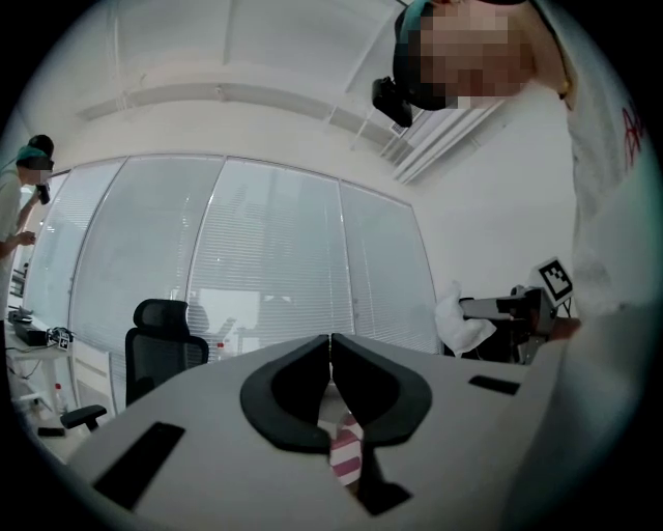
**Depth estimate for the point at column 416, row 277, please. A rough figure will do.**
1.5m.

**Depth estimate for the point at column 269, row 144, please. A rough figure will do.**
1.3m.

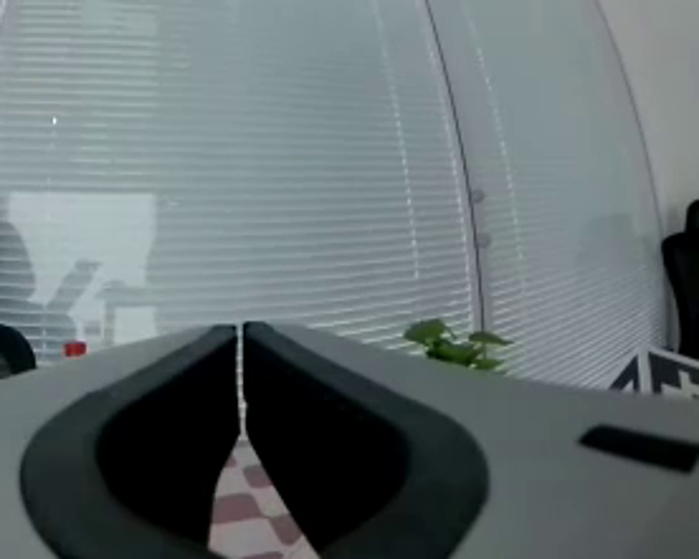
**Depth estimate for the point at column 449, row 279, please. A rough figure will do.**
0.9m.

**Depth estimate for the point at column 563, row 72, please. A rough figure will do.**
1.2m.

